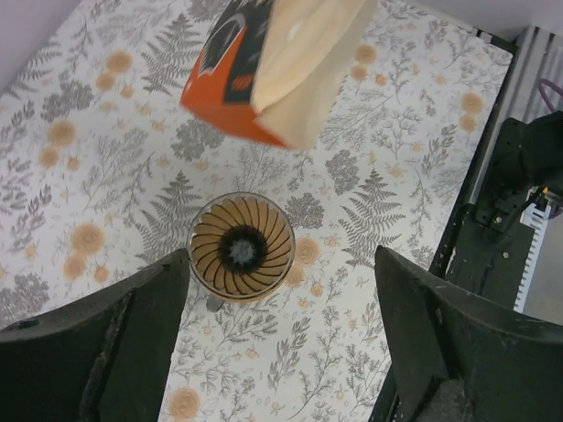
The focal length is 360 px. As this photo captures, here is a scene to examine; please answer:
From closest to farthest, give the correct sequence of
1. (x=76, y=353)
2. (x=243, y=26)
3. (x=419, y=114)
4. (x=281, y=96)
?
(x=76, y=353) < (x=281, y=96) < (x=243, y=26) < (x=419, y=114)

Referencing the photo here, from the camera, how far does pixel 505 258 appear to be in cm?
54.3

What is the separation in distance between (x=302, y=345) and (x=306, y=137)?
13.79 inches

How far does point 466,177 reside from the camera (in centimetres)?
57.6

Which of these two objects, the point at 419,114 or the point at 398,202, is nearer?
the point at 398,202

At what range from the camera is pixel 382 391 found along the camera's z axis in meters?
0.495

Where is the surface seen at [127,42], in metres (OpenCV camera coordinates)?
(-0.254, -0.279, 0.589)

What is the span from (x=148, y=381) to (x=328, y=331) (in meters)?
0.430

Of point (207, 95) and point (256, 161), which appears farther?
point (256, 161)

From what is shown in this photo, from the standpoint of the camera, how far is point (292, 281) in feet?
1.704

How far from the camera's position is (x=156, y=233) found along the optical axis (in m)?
0.521

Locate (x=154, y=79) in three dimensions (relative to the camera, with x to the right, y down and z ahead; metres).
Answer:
(-0.205, -0.213, 0.577)

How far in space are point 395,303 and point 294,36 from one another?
0.630 ft

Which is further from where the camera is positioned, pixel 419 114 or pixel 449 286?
pixel 419 114

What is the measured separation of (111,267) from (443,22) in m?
0.696

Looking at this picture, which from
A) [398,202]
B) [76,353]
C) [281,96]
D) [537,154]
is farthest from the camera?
[398,202]

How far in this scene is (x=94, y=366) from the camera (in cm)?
7.8

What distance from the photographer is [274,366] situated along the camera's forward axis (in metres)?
0.491

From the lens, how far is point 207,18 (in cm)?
61.0

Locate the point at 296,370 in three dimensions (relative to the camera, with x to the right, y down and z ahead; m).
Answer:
(0.020, 0.219, 0.492)

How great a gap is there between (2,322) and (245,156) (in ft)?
1.323

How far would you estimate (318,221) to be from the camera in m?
0.541

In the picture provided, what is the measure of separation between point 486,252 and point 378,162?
0.215 m
